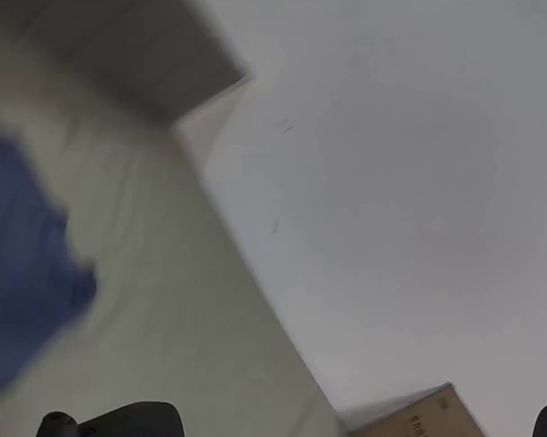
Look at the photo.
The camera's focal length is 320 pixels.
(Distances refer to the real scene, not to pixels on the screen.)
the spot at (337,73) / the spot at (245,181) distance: 564 mm
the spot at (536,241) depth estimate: 996 mm
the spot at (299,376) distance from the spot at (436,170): 938 mm
